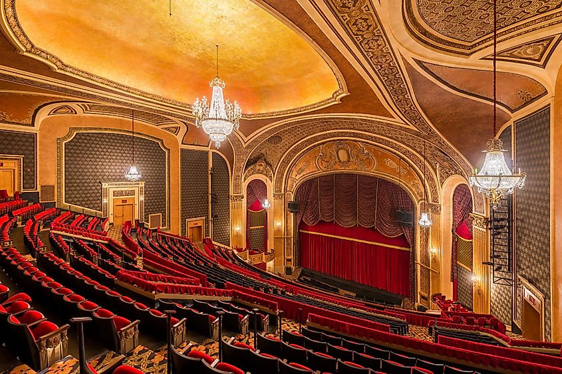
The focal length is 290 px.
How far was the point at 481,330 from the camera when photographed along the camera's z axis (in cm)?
555

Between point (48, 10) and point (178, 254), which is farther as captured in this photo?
point (178, 254)

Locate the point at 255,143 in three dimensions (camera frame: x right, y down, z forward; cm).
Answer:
(-113, -196, 1316)

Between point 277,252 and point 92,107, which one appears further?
point 277,252

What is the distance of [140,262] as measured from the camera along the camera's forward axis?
6945 mm

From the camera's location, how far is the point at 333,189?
1470 cm

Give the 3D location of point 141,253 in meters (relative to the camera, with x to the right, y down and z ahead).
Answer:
(-3.63, 1.73, 7.66)

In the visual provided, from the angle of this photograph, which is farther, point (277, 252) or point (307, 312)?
point (277, 252)

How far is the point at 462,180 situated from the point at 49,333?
11.1 metres

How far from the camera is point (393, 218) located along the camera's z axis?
13.0 metres

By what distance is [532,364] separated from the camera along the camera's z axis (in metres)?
3.24

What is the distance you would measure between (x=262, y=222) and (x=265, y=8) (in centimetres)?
1266

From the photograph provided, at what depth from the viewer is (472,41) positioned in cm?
421

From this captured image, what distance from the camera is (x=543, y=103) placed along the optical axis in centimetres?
508

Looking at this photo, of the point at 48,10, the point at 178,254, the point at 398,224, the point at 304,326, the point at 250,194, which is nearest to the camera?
the point at 304,326

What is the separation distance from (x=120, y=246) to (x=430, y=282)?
36.0ft

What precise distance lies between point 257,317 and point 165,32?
6231mm

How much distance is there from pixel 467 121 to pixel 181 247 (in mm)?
9350

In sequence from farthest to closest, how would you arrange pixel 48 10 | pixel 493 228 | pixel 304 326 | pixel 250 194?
pixel 250 194
pixel 493 228
pixel 48 10
pixel 304 326

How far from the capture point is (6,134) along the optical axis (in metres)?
9.14

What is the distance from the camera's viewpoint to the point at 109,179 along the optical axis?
11.4 metres

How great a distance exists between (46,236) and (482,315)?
1088cm

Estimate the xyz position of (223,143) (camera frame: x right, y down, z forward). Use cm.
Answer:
(-256, -194, 1304)
